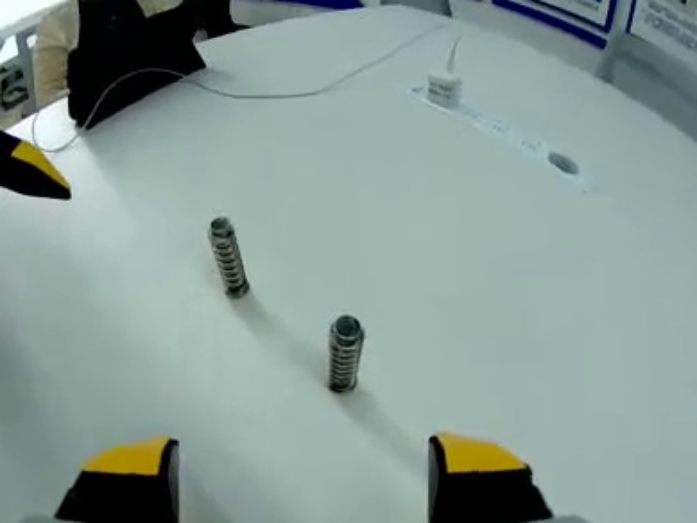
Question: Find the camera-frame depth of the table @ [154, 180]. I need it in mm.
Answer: 313 millimeters

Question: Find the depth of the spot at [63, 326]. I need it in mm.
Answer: 202 millimeters

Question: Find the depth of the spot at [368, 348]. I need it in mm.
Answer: 213 millimeters

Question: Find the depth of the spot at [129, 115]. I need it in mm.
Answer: 412 millimeters

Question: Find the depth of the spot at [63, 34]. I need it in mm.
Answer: 638 millimeters

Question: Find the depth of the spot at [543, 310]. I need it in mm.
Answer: 237 millimeters

